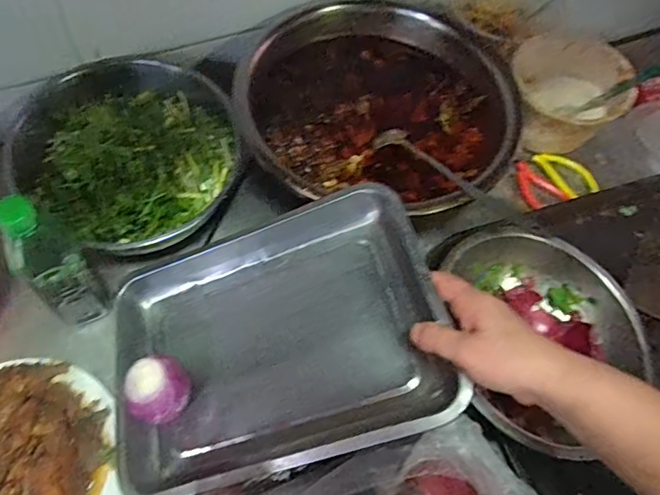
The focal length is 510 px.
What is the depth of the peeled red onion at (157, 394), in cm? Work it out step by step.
Opposite edges: (123, 390), (191, 390)
Physical size ≈ 7.0 cm
Apparent size = 191 - 123 = 68 px
Distance from the camera = focal length × physical size / apparent size = 510 × 7.0 / 68 = 52.5 cm
